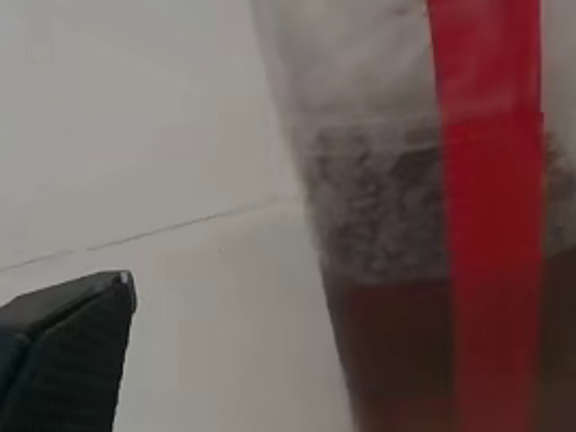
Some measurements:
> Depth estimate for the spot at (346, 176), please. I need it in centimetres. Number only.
11.2
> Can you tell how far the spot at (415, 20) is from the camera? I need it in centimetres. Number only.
9.8
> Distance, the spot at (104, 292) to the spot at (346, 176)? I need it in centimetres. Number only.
3.5
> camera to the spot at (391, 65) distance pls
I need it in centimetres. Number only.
10.2
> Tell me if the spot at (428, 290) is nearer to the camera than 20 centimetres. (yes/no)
yes
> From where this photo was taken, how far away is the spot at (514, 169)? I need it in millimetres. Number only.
109
